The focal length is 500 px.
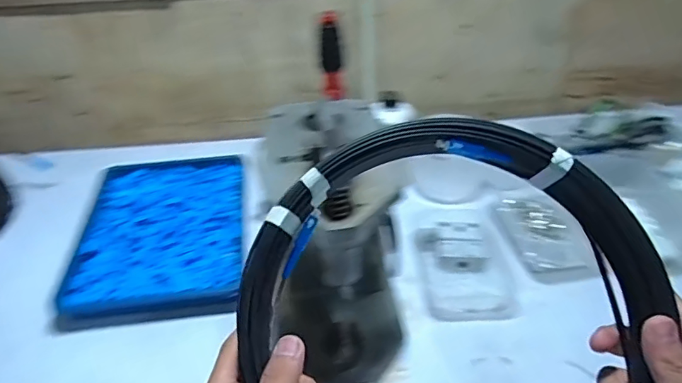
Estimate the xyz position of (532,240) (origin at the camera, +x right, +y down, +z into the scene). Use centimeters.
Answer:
(27.7, 7.1, 72.2)

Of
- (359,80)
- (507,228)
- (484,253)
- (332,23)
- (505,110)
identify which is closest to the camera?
(332,23)

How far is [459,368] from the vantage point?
566 millimetres

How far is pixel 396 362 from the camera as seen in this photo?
0.568 meters

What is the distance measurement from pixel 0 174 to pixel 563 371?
0.872 m

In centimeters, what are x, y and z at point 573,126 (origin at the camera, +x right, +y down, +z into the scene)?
(40.5, -11.3, 86.7)

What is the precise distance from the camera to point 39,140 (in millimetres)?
1007

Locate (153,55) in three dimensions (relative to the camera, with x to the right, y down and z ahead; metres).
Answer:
(-0.380, -0.277, 1.011)

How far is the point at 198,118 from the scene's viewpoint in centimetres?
106.5

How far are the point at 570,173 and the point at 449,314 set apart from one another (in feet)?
1.114

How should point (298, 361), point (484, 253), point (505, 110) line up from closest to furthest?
point (298, 361) → point (484, 253) → point (505, 110)

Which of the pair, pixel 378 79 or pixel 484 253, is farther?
pixel 378 79

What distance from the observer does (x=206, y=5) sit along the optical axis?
3.183 feet

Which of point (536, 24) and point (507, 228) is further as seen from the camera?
point (536, 24)

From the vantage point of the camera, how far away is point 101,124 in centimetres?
104.0

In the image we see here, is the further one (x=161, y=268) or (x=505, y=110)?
(x=505, y=110)

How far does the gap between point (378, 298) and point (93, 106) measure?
74.5 cm

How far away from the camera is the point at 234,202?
76.9cm

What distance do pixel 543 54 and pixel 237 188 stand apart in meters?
0.704

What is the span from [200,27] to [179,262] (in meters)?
0.524

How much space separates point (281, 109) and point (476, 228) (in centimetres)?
32.2

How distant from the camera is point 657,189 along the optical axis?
0.730 metres

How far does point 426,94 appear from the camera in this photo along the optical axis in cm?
118.9
